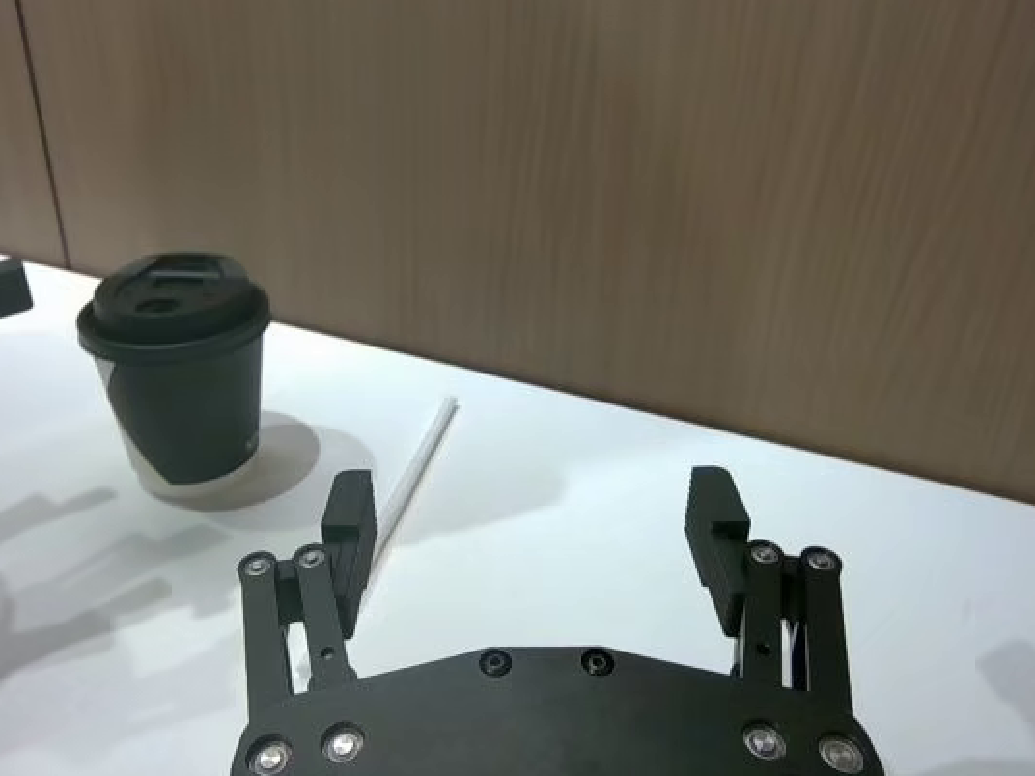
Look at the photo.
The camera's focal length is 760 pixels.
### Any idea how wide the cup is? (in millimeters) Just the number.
78

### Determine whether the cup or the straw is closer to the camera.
cup

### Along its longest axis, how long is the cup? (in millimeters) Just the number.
118

